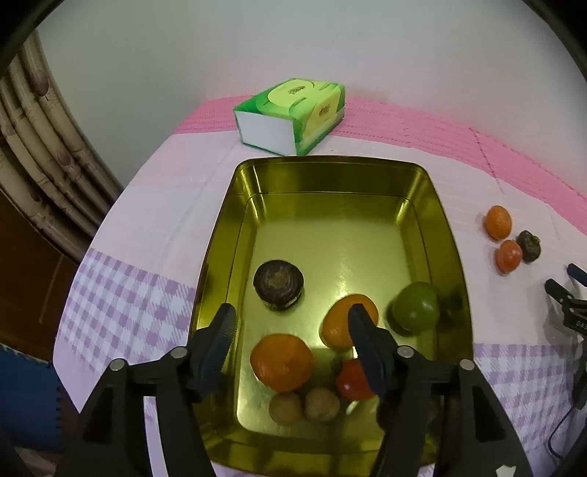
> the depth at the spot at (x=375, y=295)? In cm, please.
about 17 cm
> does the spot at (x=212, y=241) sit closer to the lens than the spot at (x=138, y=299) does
yes
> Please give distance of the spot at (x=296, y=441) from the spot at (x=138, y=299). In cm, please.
about 19 cm
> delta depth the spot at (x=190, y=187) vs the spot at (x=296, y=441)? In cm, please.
about 13 cm
